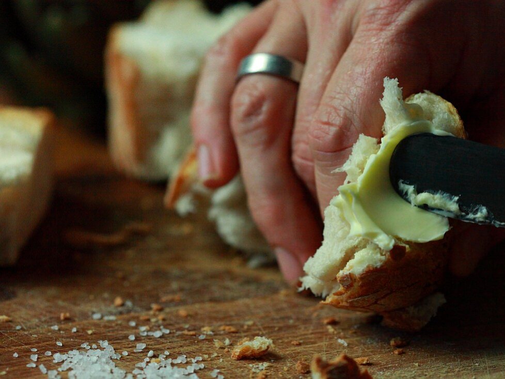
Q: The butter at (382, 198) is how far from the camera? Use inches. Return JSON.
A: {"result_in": 9.8}
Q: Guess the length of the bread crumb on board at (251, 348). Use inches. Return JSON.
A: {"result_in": 0.5}
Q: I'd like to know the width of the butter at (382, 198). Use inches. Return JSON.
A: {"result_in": 1.2}
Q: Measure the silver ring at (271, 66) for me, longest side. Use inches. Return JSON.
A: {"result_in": 0.8}
